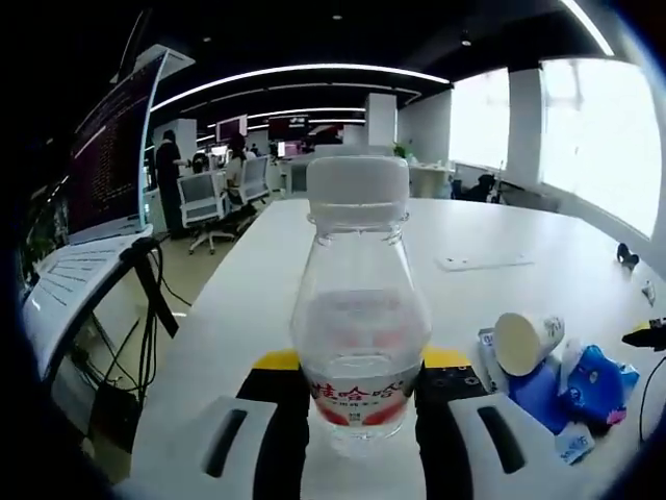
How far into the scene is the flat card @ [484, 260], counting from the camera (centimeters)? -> About 42.7cm
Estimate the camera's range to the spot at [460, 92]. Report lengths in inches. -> About 118.0in
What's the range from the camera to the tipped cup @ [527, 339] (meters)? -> About 0.156m
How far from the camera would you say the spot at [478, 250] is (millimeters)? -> About 472mm
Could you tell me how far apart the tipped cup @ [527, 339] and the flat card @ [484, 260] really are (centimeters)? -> About 30.4cm
